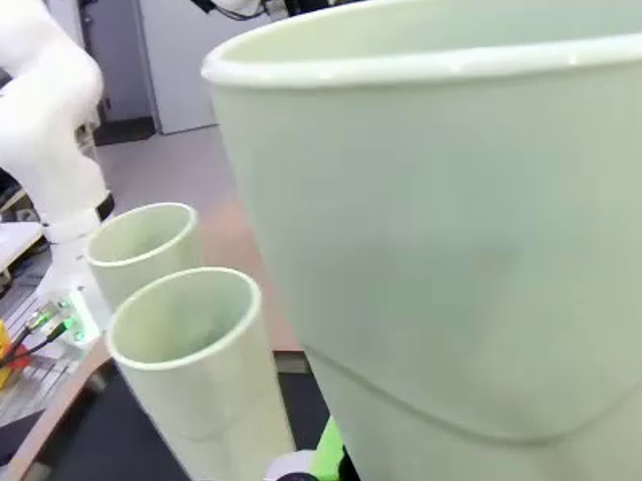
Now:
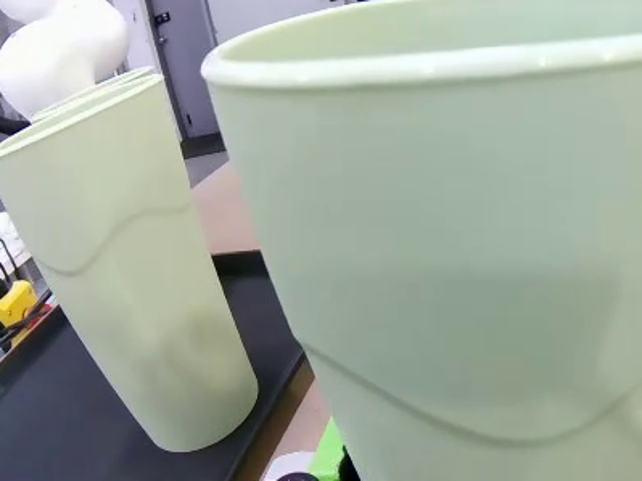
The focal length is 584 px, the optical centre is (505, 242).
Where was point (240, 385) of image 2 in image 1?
out of view
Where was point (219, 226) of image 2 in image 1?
hidden
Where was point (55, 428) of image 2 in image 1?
out of view
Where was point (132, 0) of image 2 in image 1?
out of view
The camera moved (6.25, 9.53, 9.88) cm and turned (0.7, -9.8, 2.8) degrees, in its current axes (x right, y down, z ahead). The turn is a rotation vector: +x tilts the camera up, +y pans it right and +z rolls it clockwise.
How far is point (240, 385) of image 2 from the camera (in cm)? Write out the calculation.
Match in image 1: out of view, so can't triangulate
Depth: about 24.7 cm
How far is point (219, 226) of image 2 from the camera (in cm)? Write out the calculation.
Match in image 1: hidden, so can't triangulate
Depth: about 48.1 cm
